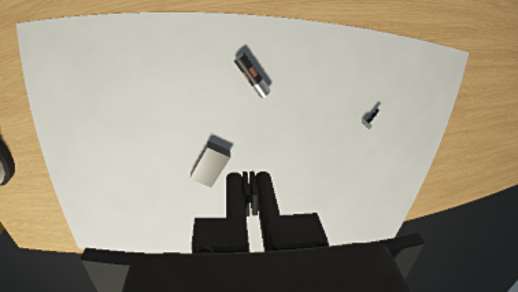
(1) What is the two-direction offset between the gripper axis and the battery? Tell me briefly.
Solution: You'd go 1.7 centimeters to the right and 1.1 centimeters up.
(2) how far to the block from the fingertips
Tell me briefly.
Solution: Around 20.7 centimeters, I'd say.
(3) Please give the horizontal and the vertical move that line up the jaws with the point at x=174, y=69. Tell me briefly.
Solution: Roughly 6.5 centimeters to the left and 1.7 centimeters up.
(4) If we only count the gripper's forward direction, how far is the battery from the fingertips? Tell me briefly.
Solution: 17.3 centimeters ahead.
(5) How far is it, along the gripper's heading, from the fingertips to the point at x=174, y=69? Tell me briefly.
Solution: Looks like 18.7 centimeters.
